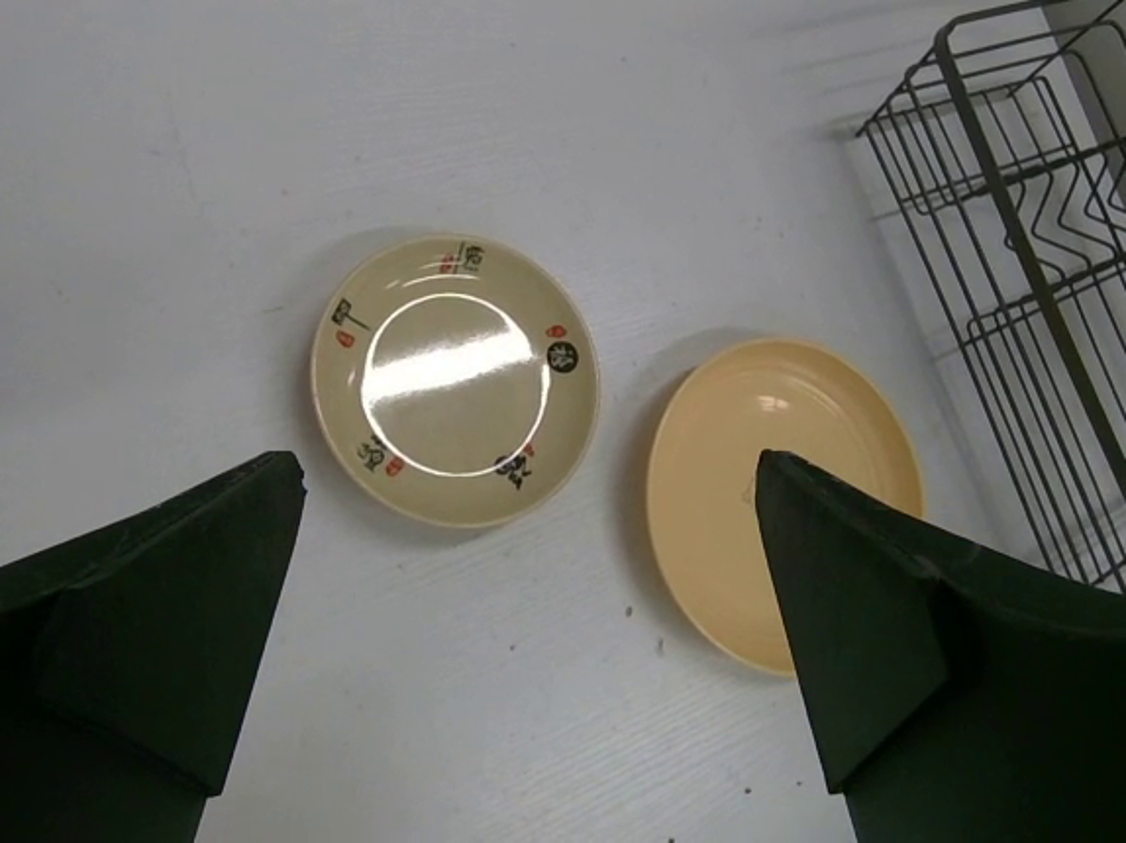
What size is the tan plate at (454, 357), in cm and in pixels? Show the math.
Real size ≈ 14.7 cm
Opposite edges: (455, 236), (455, 526)
Apparent size = 526 - 236 = 290 px
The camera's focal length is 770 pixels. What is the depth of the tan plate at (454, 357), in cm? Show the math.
Distance from the camera = focal length * real size / apparent size = 770 * 14.7 / 290 = 39.0 cm
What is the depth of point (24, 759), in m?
0.074
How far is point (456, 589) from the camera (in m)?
0.395
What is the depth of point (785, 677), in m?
0.453
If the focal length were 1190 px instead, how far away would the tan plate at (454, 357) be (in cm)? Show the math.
Distance from the camera = focal length * real size / apparent size = 1190 * 14.7 / 290 = 60.3 cm
